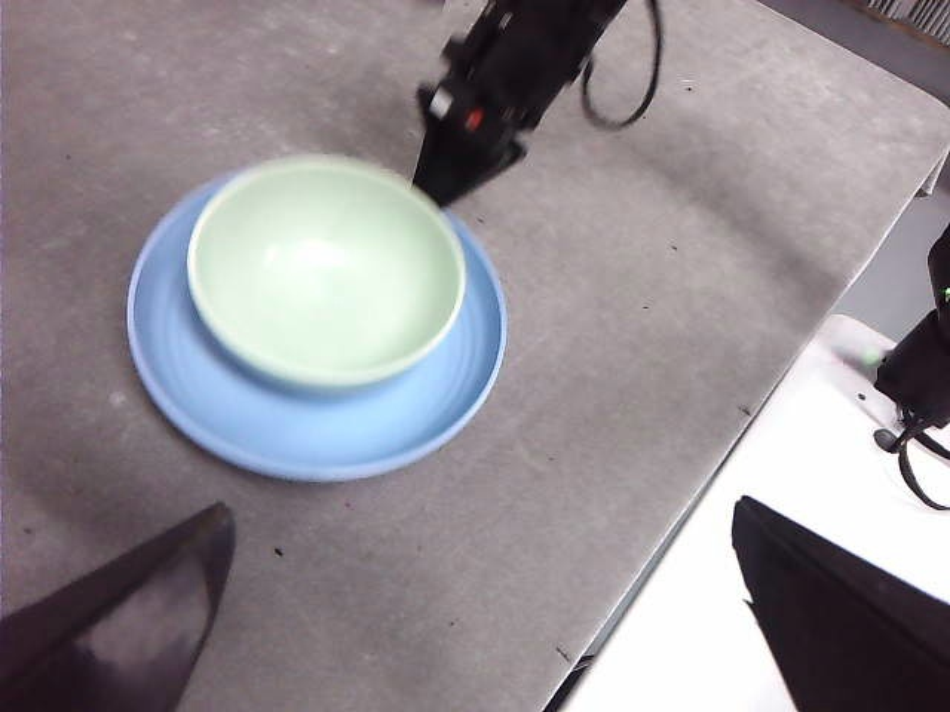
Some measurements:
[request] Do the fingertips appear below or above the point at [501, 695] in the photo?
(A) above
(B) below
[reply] (A) above
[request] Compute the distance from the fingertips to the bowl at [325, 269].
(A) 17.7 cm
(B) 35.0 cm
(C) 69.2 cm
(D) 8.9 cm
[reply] (B) 35.0 cm
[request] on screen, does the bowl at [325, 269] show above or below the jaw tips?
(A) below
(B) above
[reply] (B) above
